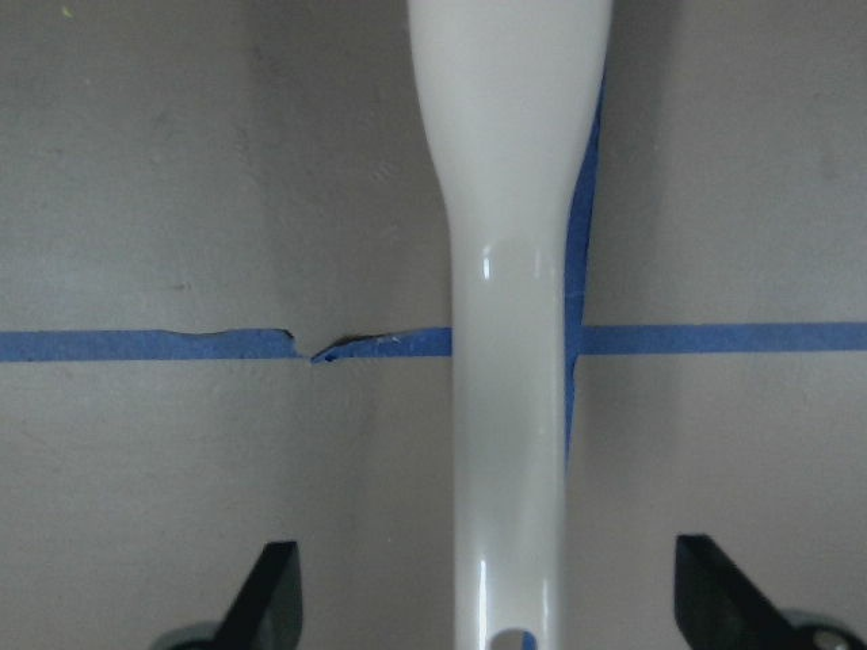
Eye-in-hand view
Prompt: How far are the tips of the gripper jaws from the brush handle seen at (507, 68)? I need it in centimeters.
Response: 11.5 centimeters

